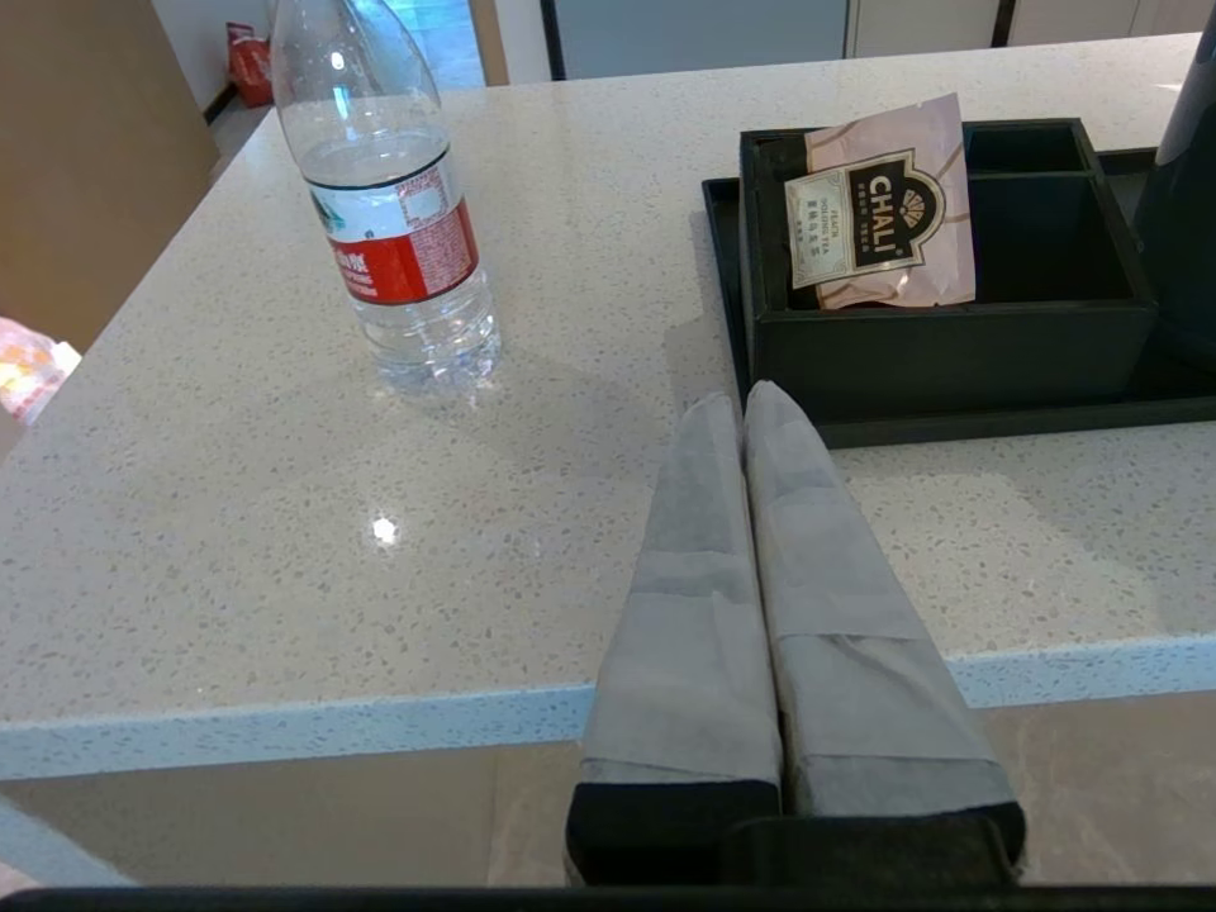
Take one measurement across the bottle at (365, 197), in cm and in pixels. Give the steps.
Real size: about 5.9 cm
Edges: (315, 213), (453, 170)
Size in pixels = sqrt((453 - 315)^2 + (213 - 170)^2) = 145 px
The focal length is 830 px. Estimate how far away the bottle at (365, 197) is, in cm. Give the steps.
Depth = focal length * real size / size in pixels = 830 * 5.9 / 145 = 33.8 cm
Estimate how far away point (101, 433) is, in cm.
41.2
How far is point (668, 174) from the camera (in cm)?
57.3
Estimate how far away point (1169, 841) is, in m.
1.110
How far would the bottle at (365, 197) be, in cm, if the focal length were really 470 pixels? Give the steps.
Depth = focal length * real size / size in pixels = 470 * 5.9 / 145 = 19.1 cm
